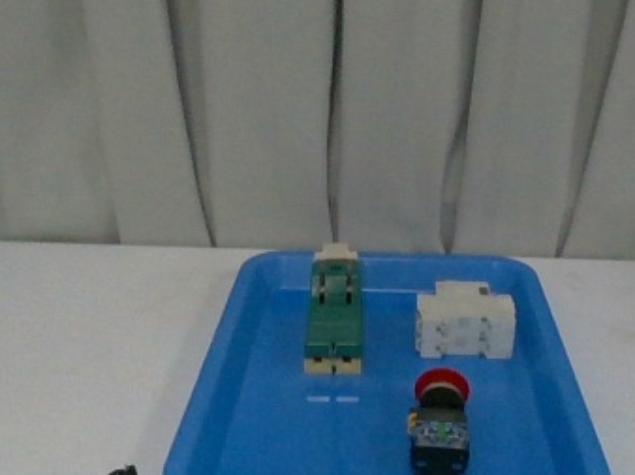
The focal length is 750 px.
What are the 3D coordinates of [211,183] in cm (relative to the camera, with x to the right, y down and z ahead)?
(-10.0, -5.0, 73.2)

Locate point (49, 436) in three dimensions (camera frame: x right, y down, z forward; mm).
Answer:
(-182, 136, 511)

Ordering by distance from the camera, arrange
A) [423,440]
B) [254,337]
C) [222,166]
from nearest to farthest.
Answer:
[423,440] < [254,337] < [222,166]

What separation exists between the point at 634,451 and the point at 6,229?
2.064ft

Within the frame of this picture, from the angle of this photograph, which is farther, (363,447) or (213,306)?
(213,306)

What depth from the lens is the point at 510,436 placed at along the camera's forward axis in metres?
0.493

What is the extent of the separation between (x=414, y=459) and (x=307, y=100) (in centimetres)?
34.8

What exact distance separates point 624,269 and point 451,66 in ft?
0.875

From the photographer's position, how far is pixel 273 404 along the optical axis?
1.755ft

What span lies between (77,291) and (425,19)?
38.8 centimetres

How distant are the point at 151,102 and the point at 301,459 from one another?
35.8 centimetres

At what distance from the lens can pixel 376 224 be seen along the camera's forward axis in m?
0.742

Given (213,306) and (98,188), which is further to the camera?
(98,188)

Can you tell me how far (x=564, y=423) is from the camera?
47.0 cm

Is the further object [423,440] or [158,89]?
[158,89]

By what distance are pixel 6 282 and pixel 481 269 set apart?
0.440 metres

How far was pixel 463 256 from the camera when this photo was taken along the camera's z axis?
0.678 m

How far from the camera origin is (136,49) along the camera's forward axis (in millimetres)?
659

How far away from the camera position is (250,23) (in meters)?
0.644

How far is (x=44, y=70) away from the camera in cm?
69.6

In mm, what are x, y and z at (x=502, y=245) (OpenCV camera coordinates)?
(185, 8, 743)

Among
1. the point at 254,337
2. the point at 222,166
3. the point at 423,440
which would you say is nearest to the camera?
the point at 423,440

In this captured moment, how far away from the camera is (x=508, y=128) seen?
0.673m
